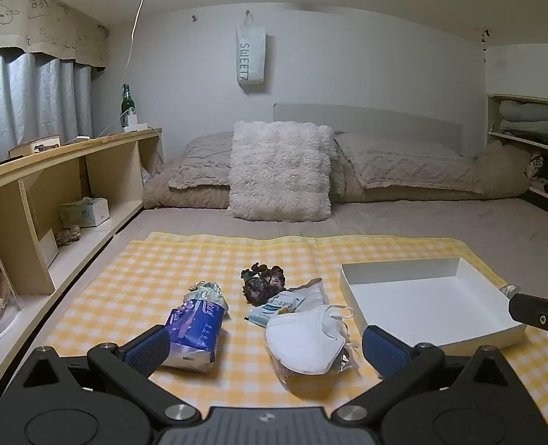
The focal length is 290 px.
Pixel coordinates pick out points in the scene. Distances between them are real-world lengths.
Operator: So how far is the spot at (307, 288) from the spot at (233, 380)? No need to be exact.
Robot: That's roughly 25 cm.
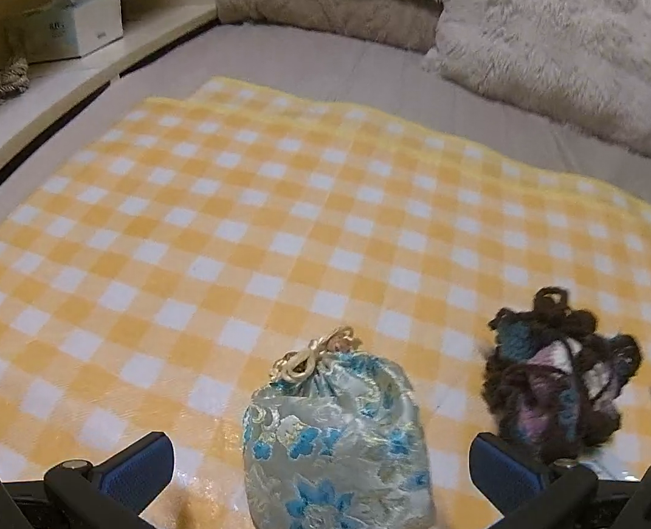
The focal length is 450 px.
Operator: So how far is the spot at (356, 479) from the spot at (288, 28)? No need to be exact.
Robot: That's roughly 69 cm.
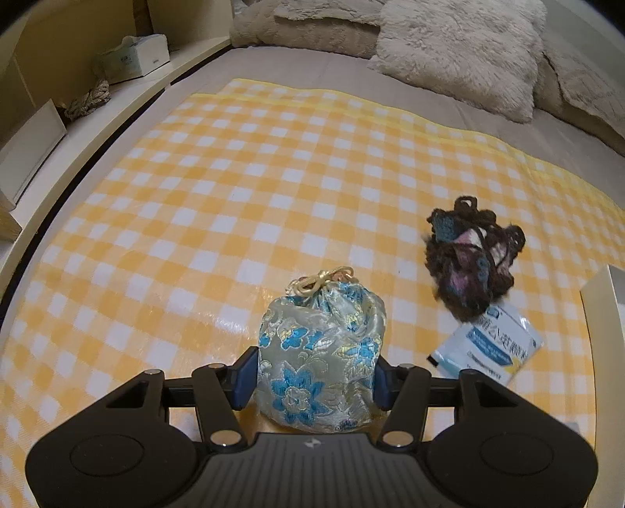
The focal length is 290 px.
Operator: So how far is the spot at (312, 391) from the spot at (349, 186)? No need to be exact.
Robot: That's roughly 21 cm.
